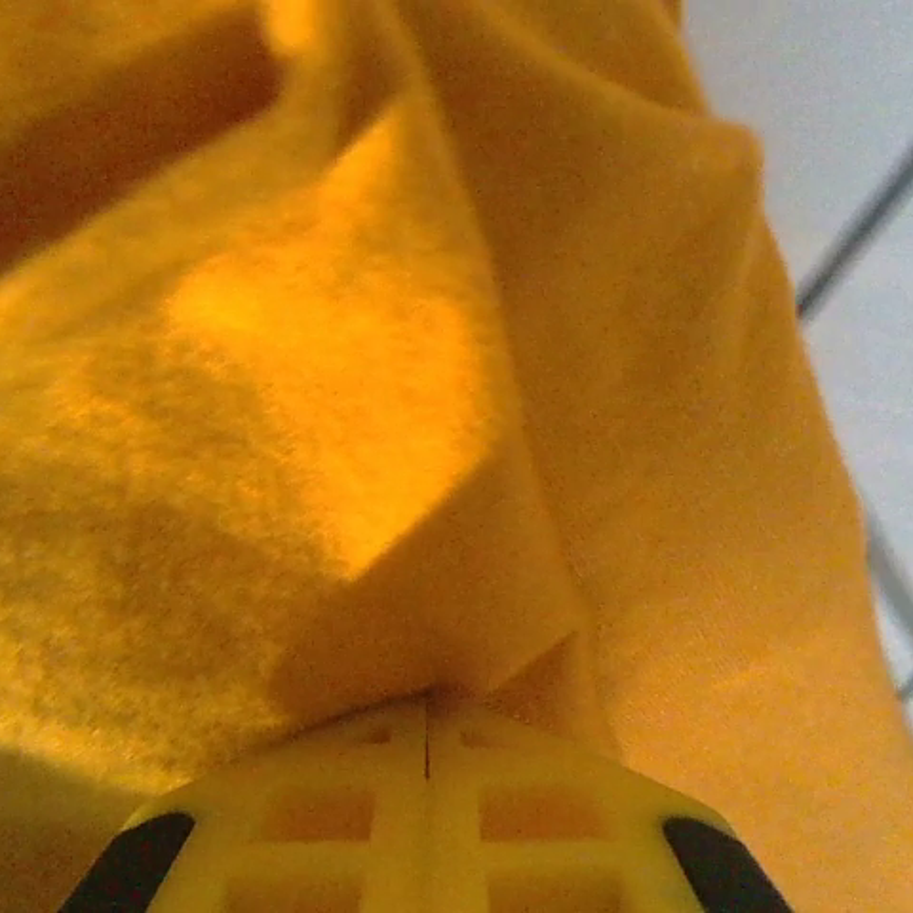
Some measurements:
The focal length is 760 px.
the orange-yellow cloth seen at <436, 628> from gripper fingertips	0.015 m
